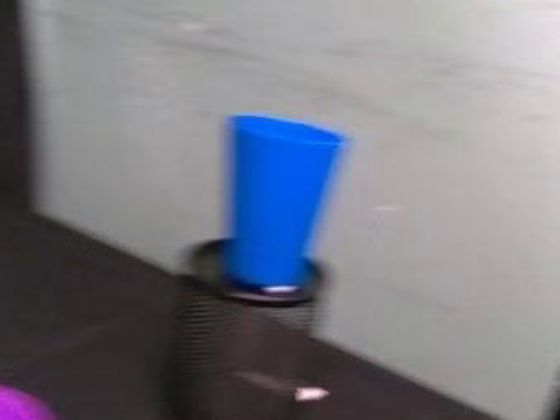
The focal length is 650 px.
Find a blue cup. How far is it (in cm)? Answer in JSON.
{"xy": [284, 159], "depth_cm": 32.1}
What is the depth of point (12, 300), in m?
0.482
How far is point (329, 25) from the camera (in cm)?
73.1
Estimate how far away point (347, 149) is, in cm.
76.3
